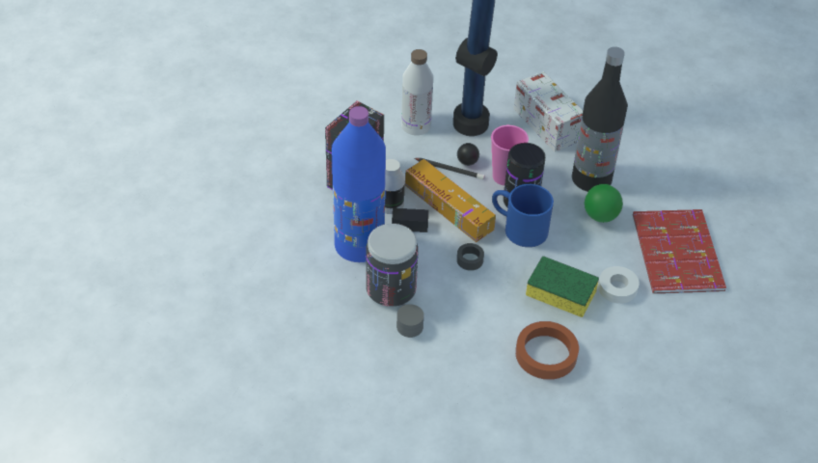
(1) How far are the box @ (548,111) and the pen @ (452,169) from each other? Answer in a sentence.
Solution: Going straight from the box @ (548,111) to the pen @ (452,169) covers 0.21 metres.
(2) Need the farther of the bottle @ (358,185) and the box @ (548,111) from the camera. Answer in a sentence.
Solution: As for the bottle @ (358,185) and the box @ (548,111), the farther away is the box.
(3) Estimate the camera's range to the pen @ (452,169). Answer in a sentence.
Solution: The camera depth at the pen @ (452,169) is 2.33 metres.
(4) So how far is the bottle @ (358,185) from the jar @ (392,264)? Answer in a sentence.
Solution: From the bottle @ (358,185) to the jar @ (392,264) it is 0.14 metres.
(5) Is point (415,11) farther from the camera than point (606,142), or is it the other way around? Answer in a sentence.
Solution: Of point (415,11) and point (606,142), the one farther from the camera is point (415,11).
